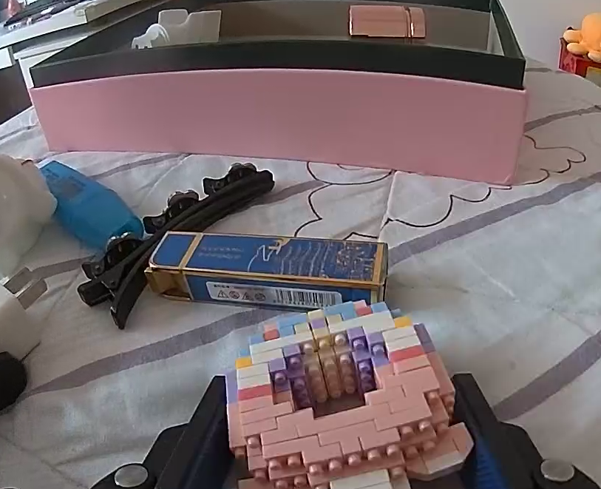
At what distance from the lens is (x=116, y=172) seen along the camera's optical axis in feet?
0.743

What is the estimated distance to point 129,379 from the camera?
0.126 meters

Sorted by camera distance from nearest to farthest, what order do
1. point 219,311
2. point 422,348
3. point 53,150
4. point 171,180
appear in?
1. point 422,348
2. point 219,311
3. point 171,180
4. point 53,150

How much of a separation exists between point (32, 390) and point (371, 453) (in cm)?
11.0

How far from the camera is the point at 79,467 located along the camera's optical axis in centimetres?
10.2

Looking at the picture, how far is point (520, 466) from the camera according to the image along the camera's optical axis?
2.76 inches

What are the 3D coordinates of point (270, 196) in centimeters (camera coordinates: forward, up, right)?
(19.5, 2.1, -1.3)

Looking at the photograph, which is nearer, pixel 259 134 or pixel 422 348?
pixel 422 348

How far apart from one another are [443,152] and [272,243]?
91 millimetres

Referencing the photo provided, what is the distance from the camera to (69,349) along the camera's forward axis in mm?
137

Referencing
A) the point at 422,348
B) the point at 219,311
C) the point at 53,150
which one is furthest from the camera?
the point at 53,150

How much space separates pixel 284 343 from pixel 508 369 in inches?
2.47

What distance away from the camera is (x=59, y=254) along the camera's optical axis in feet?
0.579

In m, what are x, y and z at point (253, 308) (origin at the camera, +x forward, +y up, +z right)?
(0.145, -0.020, -0.015)

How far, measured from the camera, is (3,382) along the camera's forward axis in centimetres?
11.7

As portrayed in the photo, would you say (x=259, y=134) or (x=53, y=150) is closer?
(x=259, y=134)

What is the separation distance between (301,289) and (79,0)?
4.465 feet

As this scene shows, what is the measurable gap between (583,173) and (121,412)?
21.9 centimetres

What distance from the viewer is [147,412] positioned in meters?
0.117

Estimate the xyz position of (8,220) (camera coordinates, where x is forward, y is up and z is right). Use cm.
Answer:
(16.2, 1.2, -12.2)

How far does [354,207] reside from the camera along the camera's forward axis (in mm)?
182

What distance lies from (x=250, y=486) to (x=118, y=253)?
4.07 inches

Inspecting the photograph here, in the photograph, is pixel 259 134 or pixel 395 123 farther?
pixel 259 134
